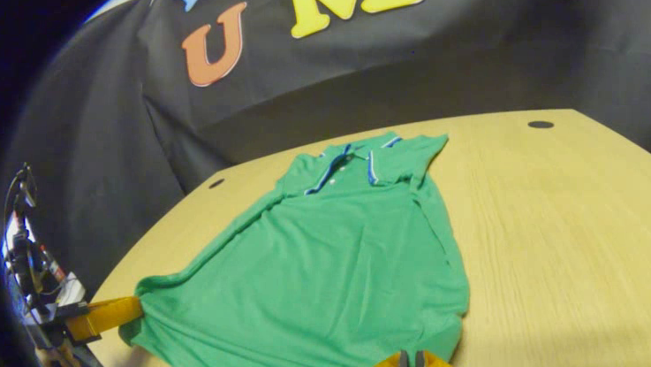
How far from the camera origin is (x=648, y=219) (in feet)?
0.444

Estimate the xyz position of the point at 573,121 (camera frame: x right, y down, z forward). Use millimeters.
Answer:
(463, -172, 394)

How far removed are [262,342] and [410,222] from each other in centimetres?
20.3

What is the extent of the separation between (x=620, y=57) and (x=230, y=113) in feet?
3.534

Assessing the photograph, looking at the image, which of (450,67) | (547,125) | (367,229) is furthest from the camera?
(450,67)

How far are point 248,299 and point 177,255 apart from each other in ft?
0.913

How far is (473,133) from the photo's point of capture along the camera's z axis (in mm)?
468

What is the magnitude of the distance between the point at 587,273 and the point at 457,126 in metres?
0.453

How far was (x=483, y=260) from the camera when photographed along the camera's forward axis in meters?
0.200

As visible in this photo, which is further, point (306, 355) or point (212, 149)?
point (212, 149)

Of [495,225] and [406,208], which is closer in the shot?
[495,225]

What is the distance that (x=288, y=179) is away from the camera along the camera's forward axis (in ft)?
1.712

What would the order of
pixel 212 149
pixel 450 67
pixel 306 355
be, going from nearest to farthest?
pixel 306 355 < pixel 450 67 < pixel 212 149

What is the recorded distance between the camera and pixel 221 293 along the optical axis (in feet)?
1.004

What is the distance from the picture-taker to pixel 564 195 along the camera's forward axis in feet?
0.733

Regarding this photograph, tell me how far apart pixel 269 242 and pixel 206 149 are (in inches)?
28.64

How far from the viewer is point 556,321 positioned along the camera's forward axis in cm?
11.9

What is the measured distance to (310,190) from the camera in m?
0.443

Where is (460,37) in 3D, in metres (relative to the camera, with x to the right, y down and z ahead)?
(0.258, -0.390, 0.513)

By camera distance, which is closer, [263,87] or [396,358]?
[396,358]

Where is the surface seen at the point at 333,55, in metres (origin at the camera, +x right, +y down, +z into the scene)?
(-0.007, -0.370, 0.664)

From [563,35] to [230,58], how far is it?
0.897m

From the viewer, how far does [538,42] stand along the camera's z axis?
434 mm
